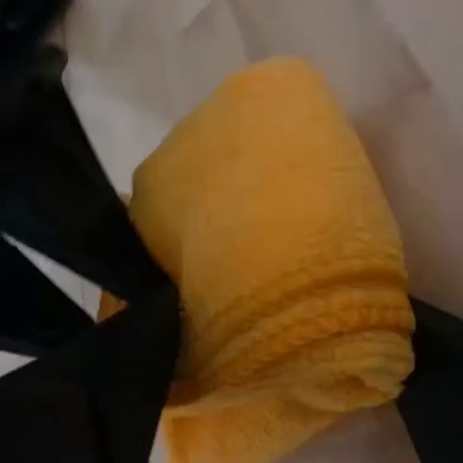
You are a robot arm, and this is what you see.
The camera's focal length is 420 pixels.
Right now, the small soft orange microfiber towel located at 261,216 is 0.030 m from the gripper tips.
